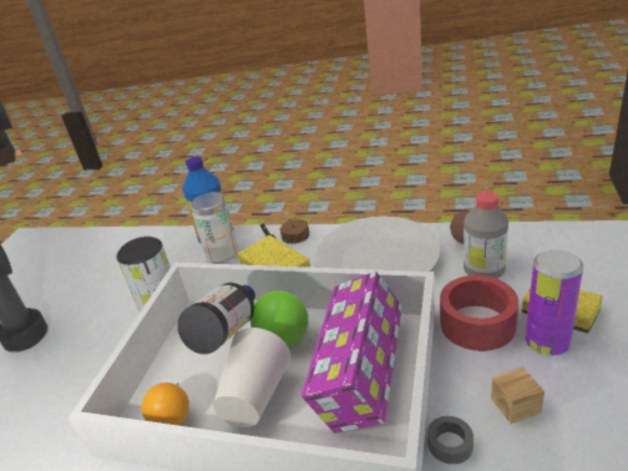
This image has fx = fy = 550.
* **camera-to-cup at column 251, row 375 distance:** 65.7 cm
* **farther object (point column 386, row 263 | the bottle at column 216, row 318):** Point column 386, row 263
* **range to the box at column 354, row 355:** 63.4 cm
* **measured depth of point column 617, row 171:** 221.0 cm
